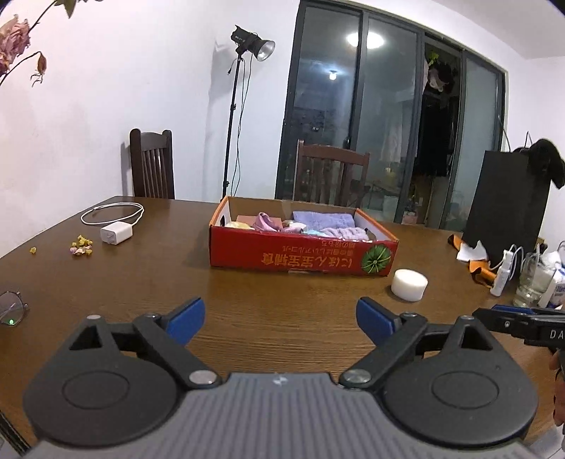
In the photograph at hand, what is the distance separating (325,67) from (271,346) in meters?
2.218

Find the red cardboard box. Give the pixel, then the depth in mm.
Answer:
(304,260), 426 mm

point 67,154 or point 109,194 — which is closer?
point 67,154

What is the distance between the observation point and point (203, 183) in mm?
2018

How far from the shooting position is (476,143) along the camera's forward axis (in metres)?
1.989

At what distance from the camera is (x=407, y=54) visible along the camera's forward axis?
1.755 metres

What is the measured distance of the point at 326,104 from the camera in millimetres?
1965

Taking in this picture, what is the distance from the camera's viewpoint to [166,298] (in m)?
0.321

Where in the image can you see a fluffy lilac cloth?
(344, 233)

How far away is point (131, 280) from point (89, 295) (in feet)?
0.235

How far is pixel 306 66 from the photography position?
1.836m

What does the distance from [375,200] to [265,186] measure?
101.0 cm

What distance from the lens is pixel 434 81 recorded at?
7.720 ft

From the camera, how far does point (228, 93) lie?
177.3cm

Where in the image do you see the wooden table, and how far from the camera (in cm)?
(106, 268), 35.8 cm

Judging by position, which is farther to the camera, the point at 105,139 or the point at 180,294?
the point at 105,139

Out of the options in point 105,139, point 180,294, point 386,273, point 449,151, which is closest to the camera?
point 180,294

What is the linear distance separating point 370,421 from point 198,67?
182.7cm

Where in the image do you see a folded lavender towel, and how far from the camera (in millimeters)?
[323, 220], 597 millimeters

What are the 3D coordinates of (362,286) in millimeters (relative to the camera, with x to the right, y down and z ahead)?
(132, 82, 415)

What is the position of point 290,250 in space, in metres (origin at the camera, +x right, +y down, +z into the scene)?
(0.013, 0.023, 0.417)
